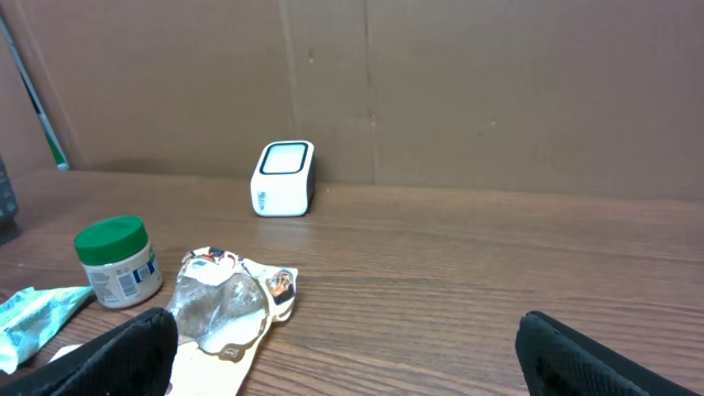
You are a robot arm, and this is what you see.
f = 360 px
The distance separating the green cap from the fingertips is 37.1 cm.
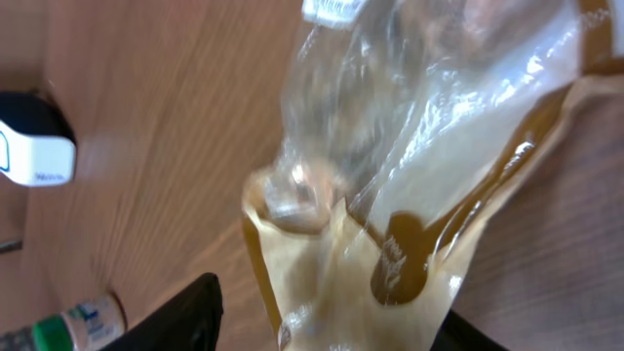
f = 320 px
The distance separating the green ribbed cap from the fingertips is 44.1 cm.
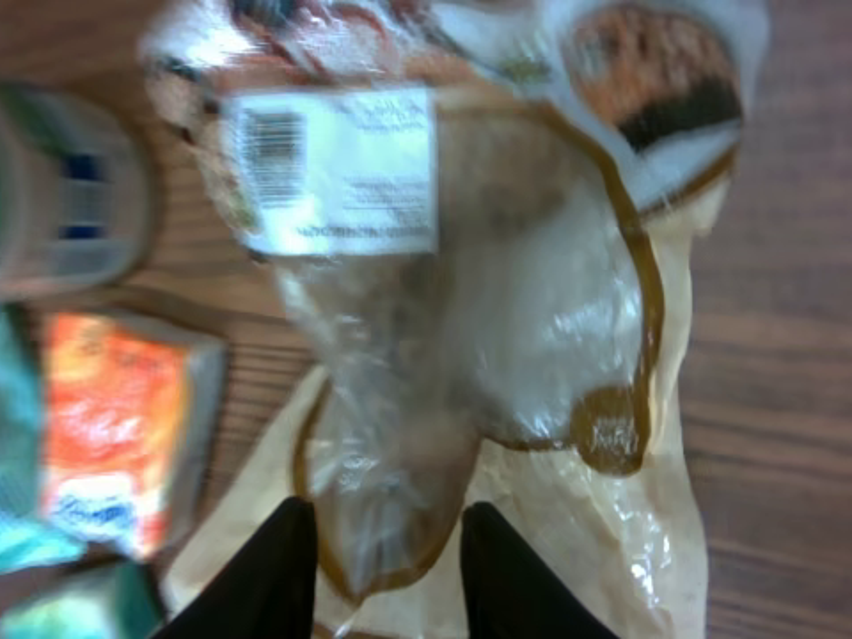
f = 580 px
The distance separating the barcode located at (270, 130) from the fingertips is 9.3 cm.
